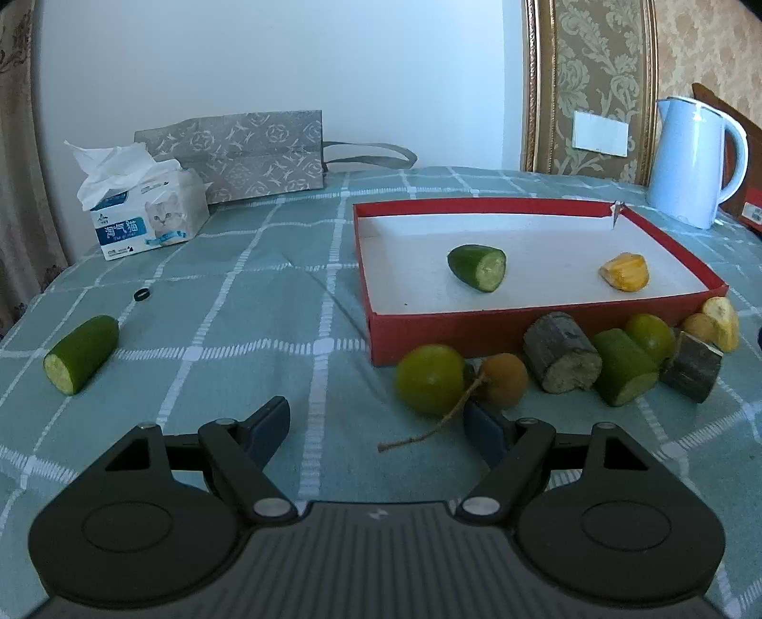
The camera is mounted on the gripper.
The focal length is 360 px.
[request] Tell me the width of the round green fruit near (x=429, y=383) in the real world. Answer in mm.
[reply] 31
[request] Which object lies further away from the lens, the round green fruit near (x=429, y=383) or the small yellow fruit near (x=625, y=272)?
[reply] small yellow fruit
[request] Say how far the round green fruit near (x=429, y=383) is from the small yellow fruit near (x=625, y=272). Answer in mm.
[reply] 216
